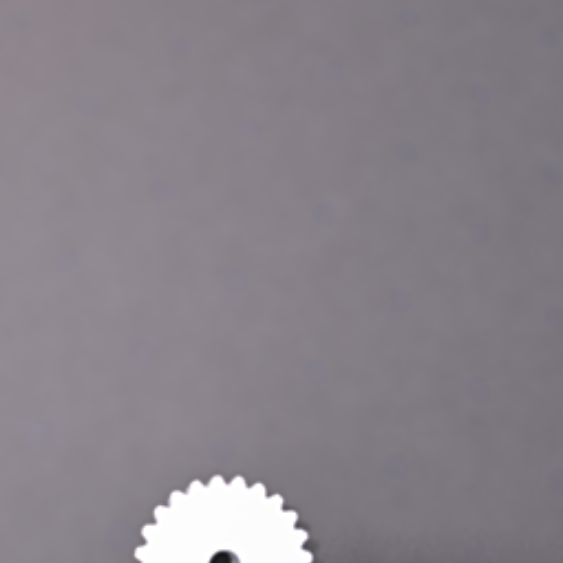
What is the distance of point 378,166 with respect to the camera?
8.37 inches

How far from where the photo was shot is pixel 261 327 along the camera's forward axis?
193 mm

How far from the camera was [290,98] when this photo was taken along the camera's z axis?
21.4 centimetres

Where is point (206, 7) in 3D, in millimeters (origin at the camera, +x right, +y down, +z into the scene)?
(-20, -72, 218)

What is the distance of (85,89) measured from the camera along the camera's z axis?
205 millimetres

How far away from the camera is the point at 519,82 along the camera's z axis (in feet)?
0.749

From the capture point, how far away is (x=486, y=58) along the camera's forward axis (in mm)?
229

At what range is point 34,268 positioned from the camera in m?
0.188

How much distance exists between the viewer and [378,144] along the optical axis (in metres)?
0.215

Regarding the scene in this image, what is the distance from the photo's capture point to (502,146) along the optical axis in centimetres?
22.1
